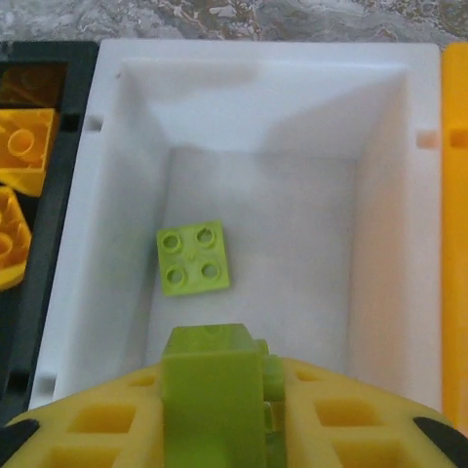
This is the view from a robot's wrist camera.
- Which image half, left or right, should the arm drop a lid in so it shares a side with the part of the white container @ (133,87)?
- Left
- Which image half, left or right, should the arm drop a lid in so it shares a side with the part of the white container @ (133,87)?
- Left
